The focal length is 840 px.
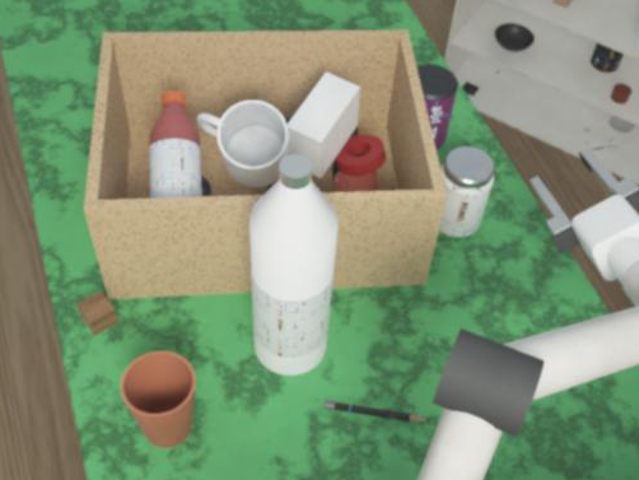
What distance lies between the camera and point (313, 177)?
3.877ft

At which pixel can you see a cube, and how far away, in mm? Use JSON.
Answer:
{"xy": [97, 313], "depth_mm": 991}

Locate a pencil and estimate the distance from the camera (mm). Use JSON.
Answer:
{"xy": [372, 411], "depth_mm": 950}

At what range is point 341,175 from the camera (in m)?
1.117

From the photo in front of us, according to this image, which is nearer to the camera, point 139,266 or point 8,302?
point 139,266

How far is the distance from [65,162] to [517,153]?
135.0 centimetres

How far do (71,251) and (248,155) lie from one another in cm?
25.9

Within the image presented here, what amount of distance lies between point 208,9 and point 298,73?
337 mm

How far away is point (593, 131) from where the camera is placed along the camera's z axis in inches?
88.86

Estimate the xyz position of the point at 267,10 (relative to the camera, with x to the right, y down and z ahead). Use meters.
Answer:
(-0.086, -0.384, 1.417)

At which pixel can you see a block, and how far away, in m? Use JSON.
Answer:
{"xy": [325, 122], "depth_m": 1.025}

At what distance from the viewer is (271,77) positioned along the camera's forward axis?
115.8 cm

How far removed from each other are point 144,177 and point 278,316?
37.8 cm

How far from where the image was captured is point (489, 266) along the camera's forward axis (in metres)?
1.101

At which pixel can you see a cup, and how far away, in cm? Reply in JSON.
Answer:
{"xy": [161, 394], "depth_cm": 93.3}

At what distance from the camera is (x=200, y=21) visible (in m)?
1.391

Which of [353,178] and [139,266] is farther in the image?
[353,178]

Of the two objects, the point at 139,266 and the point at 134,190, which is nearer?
the point at 139,266

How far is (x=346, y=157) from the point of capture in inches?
43.06

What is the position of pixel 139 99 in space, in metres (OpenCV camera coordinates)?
(-0.249, -0.194, 1.172)

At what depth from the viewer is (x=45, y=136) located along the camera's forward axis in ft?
3.974
